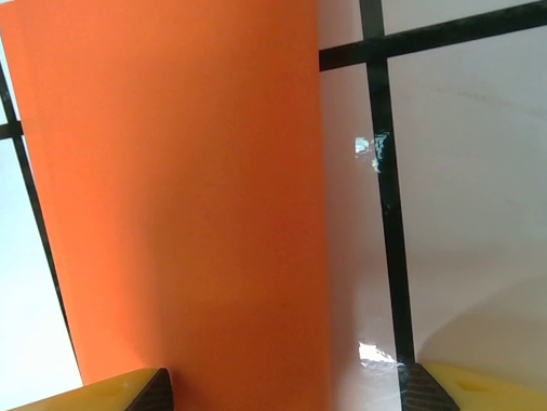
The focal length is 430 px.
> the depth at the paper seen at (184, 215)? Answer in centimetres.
9.5
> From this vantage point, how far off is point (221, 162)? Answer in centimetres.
8.9
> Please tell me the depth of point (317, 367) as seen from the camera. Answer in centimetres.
9.5
